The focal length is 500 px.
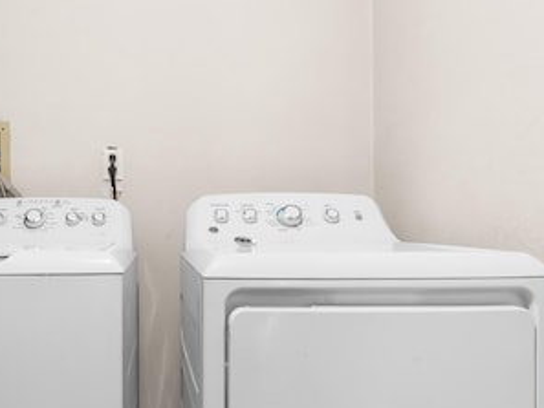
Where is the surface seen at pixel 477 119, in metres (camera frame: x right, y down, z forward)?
(0.45, -0.19, 1.32)

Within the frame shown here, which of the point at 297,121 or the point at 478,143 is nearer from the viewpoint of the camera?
the point at 478,143

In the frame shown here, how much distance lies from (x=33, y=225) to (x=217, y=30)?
0.92 metres

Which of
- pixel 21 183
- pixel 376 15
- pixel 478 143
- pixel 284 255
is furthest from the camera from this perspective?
pixel 376 15

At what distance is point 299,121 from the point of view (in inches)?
71.1

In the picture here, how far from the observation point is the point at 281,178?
1.78 metres

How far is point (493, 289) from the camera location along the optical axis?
949 millimetres

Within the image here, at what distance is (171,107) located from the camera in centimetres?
169

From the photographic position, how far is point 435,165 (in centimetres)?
150

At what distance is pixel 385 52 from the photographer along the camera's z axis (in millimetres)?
1774

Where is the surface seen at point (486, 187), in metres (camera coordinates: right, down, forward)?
(0.46, -0.03, 1.29)

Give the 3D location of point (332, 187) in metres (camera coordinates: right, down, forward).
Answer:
(0.19, -0.05, 1.84)

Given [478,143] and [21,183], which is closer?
[478,143]

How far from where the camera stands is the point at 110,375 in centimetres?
87

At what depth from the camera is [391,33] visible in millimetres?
1736

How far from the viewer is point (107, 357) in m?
0.87

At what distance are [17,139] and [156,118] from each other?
486 millimetres

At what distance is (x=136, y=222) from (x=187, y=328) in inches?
21.8

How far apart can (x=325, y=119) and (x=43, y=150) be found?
3.22ft

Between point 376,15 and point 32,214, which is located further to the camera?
point 376,15

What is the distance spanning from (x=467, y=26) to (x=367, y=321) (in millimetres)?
827

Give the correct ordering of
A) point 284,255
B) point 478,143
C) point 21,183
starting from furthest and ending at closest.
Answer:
point 21,183 → point 478,143 → point 284,255

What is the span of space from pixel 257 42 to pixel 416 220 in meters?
0.78
